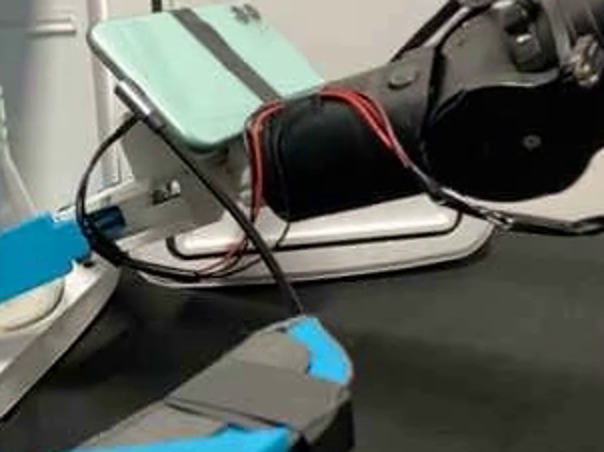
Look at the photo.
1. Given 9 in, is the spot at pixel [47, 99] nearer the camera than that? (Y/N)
N
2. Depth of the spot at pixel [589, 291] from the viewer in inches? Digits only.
25
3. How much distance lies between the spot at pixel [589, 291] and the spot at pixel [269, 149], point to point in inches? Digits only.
12
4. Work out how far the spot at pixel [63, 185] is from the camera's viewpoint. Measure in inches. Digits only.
23
